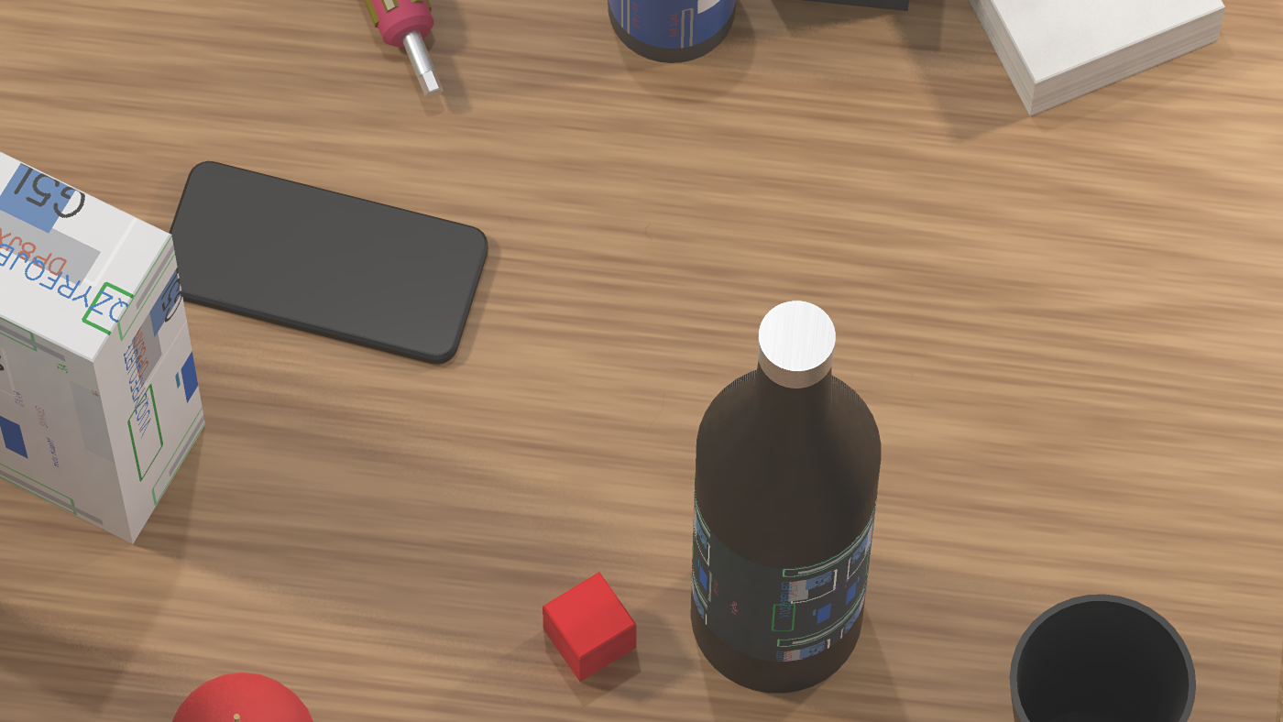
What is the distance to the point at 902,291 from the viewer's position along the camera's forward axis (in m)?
2.474

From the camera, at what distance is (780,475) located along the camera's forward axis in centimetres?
220.3

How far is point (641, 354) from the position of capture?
246.1cm

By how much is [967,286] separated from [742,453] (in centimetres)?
29.8

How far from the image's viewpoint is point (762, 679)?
2.382 m

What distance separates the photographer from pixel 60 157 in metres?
2.499

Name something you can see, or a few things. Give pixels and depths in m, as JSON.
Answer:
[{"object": "cube", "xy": [589, 627], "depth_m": 2.377}]

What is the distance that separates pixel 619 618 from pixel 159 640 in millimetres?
204

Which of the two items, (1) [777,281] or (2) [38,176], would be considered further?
(1) [777,281]

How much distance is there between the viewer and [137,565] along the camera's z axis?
7.937 ft

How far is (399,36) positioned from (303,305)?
0.452 feet

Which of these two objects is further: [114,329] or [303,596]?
[303,596]

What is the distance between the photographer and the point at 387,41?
251.0 centimetres

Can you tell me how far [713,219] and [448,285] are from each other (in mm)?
125

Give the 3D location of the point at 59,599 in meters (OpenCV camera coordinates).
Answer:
(-0.257, 0.105, 2.412)

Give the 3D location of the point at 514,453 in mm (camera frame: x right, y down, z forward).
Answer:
(-57, 41, 2441)

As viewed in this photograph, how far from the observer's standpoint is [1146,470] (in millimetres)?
2439
